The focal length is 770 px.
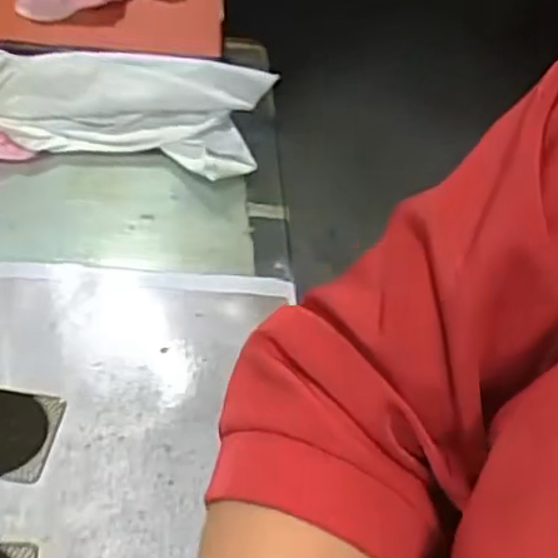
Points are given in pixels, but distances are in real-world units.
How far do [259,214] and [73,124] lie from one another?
0.516 feet

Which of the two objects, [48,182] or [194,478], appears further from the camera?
[48,182]

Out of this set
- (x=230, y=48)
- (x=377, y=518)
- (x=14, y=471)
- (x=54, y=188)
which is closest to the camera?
(x=377, y=518)

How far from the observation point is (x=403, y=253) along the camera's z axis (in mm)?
244

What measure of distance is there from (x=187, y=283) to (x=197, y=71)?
0.700 ft

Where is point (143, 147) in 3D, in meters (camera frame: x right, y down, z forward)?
(-0.100, -0.097, 0.559)

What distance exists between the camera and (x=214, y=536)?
254 millimetres

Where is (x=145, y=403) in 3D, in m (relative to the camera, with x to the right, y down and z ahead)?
(-0.067, 0.062, 0.385)

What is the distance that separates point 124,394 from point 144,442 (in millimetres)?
32

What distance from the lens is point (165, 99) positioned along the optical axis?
1.889 ft

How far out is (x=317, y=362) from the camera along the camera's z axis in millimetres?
270

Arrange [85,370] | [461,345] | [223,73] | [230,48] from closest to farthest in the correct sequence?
[461,345] → [85,370] → [223,73] → [230,48]

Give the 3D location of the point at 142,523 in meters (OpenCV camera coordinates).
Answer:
(-0.059, 0.106, 0.335)

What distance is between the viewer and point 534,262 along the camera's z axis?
0.664ft

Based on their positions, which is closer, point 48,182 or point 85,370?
point 85,370

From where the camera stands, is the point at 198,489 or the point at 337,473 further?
the point at 198,489

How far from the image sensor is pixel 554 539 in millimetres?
175

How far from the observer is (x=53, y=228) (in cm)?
48.3

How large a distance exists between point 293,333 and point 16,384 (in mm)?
175

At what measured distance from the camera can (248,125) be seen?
23.42 inches

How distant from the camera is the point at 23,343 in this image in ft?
1.318

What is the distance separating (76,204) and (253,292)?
14.2cm
